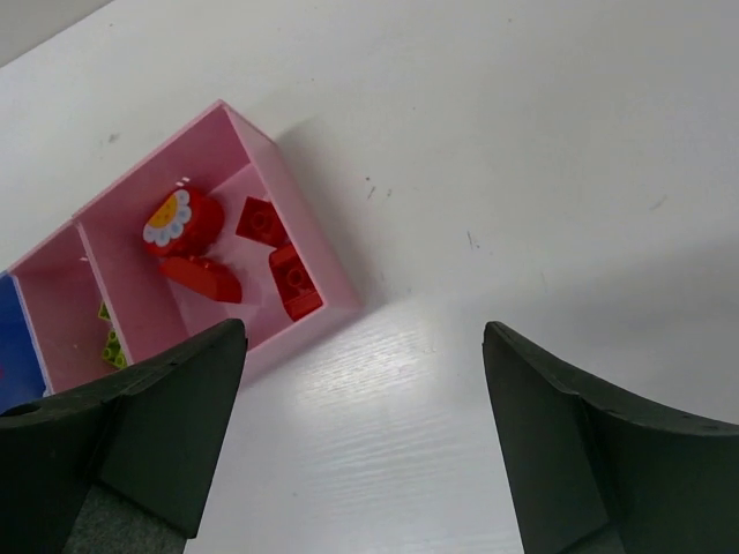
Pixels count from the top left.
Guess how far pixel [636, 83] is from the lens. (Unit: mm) Maybe 303 millimeters.
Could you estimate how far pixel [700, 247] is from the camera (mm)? 281 millimeters, roughly.
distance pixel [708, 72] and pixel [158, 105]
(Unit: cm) Looks like 44.0 centimeters.
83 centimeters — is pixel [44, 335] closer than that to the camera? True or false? True.
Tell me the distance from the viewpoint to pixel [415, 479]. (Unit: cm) Somewhere near 31.6 centimeters.
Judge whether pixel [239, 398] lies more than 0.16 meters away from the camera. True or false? True.
